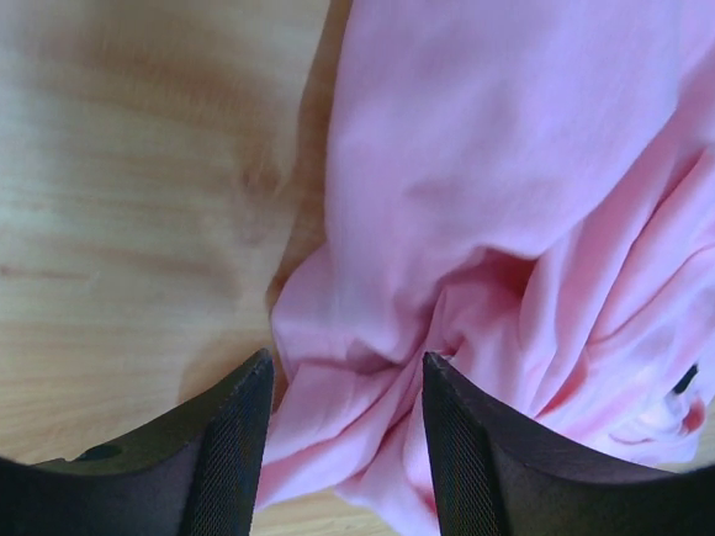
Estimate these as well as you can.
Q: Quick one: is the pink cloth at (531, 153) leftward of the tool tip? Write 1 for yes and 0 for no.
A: 0
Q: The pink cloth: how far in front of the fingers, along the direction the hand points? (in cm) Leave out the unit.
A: 3.2
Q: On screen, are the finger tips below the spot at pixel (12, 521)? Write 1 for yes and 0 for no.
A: 0
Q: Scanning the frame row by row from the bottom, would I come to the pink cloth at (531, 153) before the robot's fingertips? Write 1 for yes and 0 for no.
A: 0
